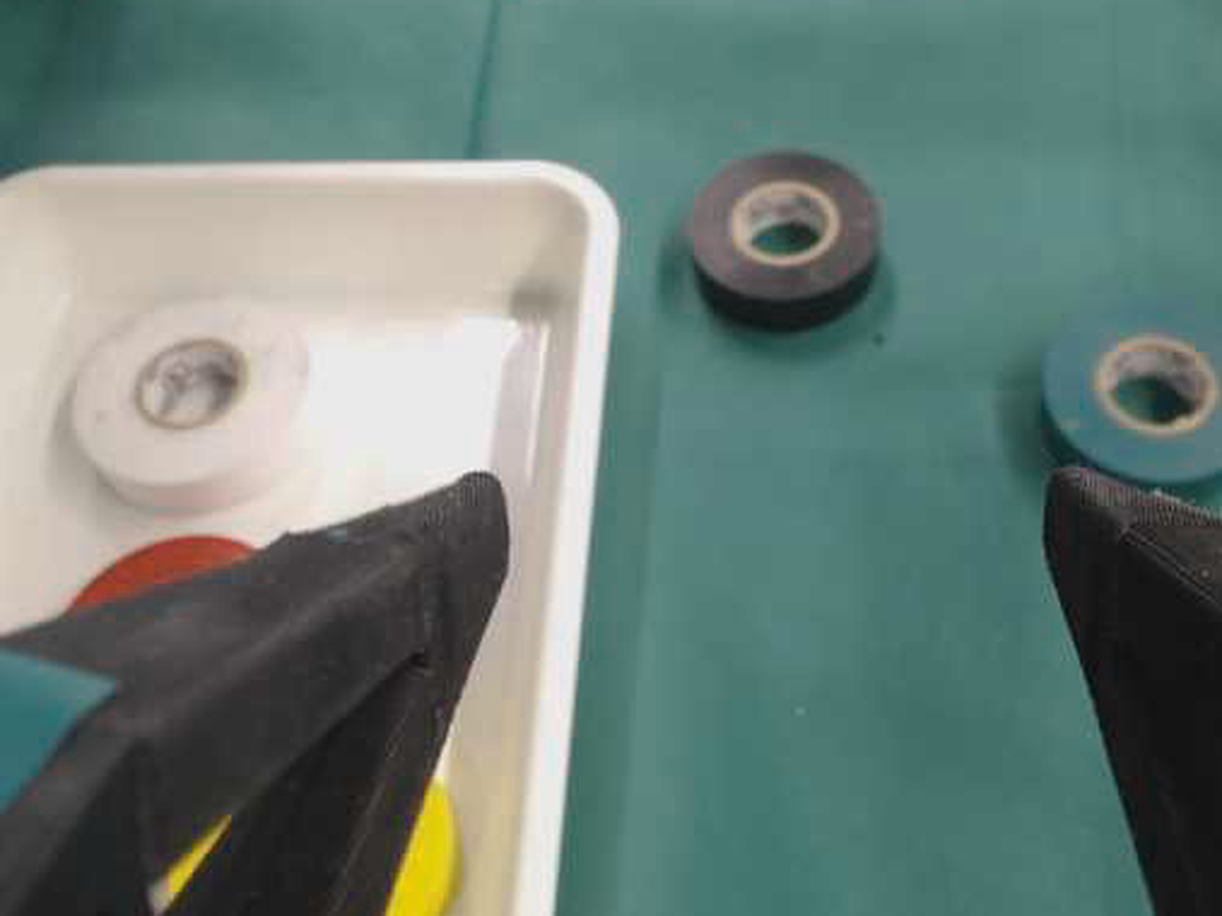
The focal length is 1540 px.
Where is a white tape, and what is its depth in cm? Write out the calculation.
Pixel: (189, 396)
Edge pixels: (73, 404), (300, 404)
Apparent size = 300 - 73 = 227 px
True size ≈ 7.4 cm
Depth = focal length * true size / apparent size = 1540 * 7.4 / 227 = 50.2 cm
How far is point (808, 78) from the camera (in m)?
0.59
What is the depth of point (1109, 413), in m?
0.48
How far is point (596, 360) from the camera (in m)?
0.48
